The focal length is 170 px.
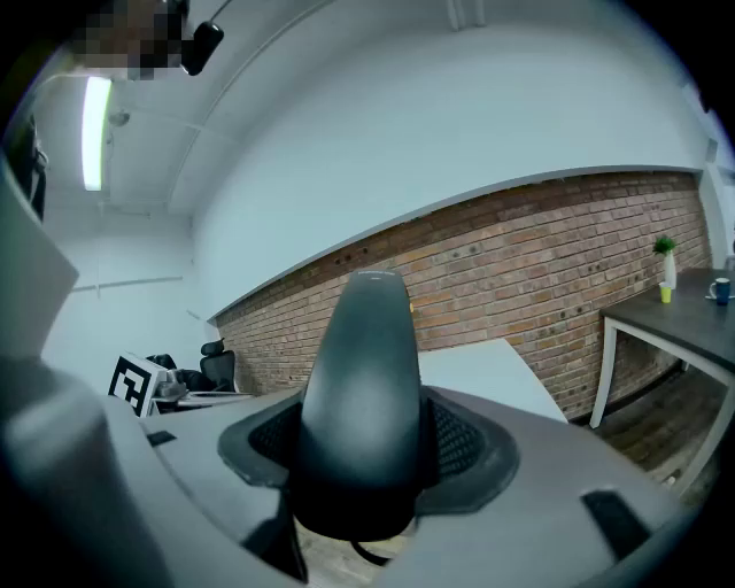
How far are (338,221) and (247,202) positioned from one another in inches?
38.53

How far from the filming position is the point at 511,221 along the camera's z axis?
624 millimetres

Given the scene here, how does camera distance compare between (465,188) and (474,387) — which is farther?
(465,188)

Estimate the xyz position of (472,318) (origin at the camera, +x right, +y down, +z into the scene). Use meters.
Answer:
(0.497, 0.106, 0.753)

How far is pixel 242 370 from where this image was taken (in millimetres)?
1792

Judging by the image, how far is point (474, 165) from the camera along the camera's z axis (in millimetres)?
550

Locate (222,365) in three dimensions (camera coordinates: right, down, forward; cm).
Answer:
(-148.9, 70.9, 139.7)

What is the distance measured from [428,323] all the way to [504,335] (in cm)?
37.8

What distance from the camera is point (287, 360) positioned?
1.340m

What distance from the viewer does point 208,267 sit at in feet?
5.328

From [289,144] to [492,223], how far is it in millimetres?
1355

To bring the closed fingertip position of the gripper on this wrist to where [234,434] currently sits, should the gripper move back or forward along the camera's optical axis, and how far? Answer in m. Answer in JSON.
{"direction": "back", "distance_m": 0.063}

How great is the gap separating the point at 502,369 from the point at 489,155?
2.759ft

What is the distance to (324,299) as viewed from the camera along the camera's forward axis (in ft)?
3.598

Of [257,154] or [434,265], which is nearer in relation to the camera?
[434,265]

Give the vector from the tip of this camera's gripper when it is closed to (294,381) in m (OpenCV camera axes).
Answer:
(-0.627, 0.684, 1.239)

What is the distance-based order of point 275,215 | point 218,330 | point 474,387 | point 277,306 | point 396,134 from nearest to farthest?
point 474,387
point 396,134
point 275,215
point 277,306
point 218,330

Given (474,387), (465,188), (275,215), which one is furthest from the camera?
(275,215)

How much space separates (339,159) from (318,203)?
275mm

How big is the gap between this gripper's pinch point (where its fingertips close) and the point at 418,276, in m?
0.794

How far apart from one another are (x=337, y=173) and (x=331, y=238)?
0.359 metres

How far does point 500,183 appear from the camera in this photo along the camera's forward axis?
52.9 cm

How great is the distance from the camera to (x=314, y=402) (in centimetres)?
7.4

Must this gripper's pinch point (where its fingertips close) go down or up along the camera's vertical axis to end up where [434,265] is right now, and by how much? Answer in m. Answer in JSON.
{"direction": "up", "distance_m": 0.201}

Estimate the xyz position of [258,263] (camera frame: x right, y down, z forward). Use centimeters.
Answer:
(-80.4, -24.2, 114.7)

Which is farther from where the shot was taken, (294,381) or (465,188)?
(294,381)

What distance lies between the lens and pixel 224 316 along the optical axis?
1808 millimetres
